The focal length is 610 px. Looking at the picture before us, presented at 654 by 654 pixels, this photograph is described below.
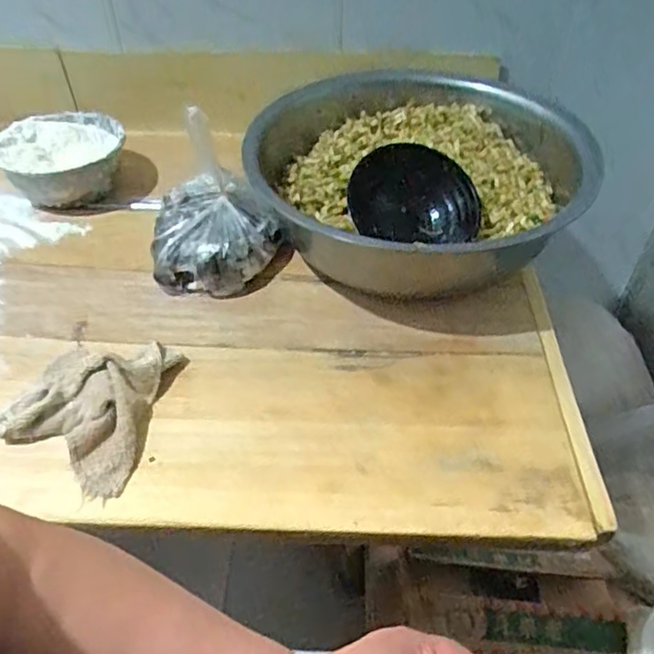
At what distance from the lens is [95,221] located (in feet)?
3.374

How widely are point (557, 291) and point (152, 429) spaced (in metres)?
1.210

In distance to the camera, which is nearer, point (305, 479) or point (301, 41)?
point (305, 479)

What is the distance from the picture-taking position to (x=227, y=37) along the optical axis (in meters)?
1.077

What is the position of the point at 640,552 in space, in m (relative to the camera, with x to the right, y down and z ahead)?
(0.594, 0.428, 1.155)

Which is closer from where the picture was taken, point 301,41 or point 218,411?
point 218,411

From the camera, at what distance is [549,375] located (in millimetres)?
768

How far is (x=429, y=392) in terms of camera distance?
0.743 meters

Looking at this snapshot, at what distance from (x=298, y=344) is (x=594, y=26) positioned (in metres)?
0.938

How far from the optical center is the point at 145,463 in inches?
27.47

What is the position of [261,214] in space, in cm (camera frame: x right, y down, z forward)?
(-9.6, -16.7, 89.7)

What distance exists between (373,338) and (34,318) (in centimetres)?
51.5

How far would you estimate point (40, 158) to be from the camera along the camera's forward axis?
1.060 m

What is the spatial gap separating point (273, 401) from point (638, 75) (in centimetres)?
106.9

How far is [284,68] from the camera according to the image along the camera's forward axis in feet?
3.847

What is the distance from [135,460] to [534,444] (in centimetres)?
45.7

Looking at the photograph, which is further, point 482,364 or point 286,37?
point 286,37

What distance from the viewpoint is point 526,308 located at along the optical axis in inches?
36.41

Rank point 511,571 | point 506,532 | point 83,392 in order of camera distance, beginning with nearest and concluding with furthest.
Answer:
point 506,532, point 83,392, point 511,571

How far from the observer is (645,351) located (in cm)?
155.9

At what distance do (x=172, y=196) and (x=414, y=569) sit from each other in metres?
0.699

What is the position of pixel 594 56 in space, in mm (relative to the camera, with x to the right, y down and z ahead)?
(559, -565, 1269)

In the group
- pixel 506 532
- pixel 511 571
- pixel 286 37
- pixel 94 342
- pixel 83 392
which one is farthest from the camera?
pixel 286 37
